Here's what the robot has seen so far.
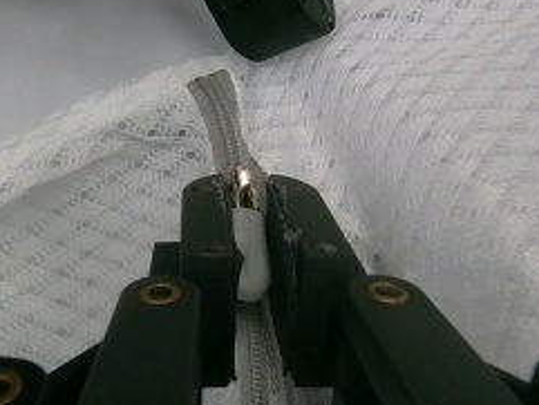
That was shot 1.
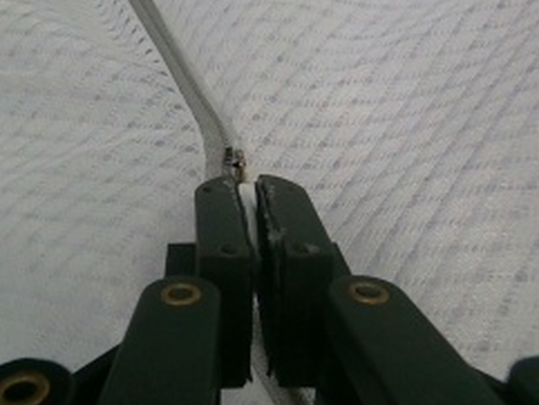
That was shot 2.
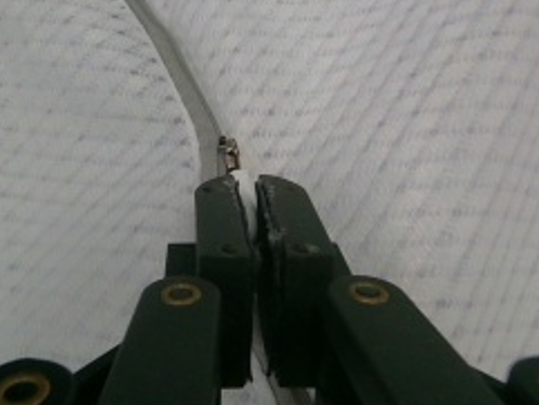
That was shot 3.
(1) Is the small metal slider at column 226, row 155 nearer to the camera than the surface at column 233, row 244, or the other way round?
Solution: surface at column 233, row 244
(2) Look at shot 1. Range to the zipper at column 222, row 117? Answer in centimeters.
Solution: 11.5
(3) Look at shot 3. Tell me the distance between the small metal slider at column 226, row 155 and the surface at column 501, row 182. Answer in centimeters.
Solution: 7.3
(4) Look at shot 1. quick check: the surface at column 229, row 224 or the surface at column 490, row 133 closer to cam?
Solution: surface at column 229, row 224
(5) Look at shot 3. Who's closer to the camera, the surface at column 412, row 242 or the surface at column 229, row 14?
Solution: surface at column 412, row 242
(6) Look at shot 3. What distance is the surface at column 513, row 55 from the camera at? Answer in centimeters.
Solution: 14.5
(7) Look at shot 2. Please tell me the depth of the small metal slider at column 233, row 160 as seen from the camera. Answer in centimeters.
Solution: 14.0
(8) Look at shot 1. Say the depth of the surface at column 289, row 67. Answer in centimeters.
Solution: 13.1
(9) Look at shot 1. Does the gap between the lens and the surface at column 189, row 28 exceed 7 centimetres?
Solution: yes
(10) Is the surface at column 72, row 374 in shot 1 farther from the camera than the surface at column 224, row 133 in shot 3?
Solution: no
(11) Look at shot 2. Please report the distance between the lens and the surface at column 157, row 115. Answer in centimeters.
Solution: 15.6
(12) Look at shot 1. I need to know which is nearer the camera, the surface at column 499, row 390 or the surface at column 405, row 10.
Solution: surface at column 499, row 390
